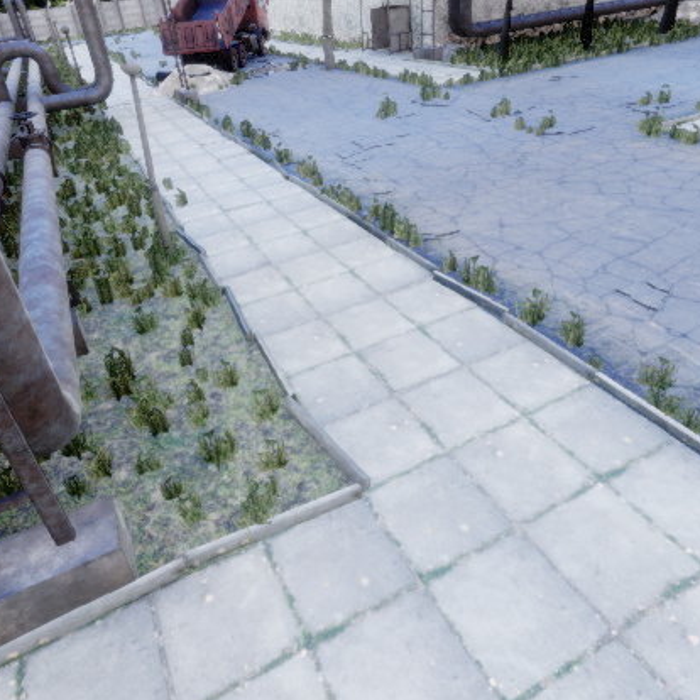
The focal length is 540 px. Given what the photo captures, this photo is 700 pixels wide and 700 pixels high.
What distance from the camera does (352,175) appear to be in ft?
42.1

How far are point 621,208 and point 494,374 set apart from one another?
18.5 feet

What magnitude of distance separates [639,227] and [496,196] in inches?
109

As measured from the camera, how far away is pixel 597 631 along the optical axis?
4.24 meters

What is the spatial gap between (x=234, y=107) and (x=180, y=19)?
11.4 metres

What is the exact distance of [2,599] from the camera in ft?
13.3

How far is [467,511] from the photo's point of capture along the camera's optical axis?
511 cm

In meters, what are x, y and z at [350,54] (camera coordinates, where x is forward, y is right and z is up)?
(30.15, 0.03, 17.35)

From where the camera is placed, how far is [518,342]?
23.1 ft

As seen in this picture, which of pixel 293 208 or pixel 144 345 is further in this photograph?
pixel 293 208

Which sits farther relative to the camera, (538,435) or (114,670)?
(538,435)

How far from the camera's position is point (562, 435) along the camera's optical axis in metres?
5.75

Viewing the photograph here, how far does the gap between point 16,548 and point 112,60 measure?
149 feet

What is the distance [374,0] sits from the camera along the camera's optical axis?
3014 cm

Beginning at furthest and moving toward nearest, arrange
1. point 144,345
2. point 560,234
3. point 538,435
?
point 560,234
point 144,345
point 538,435

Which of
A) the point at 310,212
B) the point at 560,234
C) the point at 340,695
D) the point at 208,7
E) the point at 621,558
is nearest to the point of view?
the point at 340,695

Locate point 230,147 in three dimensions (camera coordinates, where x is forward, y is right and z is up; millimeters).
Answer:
(15607, -3598, 6114)

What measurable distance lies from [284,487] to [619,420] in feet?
11.6

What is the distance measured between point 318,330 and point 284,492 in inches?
108

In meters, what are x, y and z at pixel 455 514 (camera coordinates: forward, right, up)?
(5.08, 0.94, -1.45)

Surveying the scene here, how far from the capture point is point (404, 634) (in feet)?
14.1

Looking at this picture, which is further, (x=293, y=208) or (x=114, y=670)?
(x=293, y=208)

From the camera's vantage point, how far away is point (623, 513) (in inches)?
197
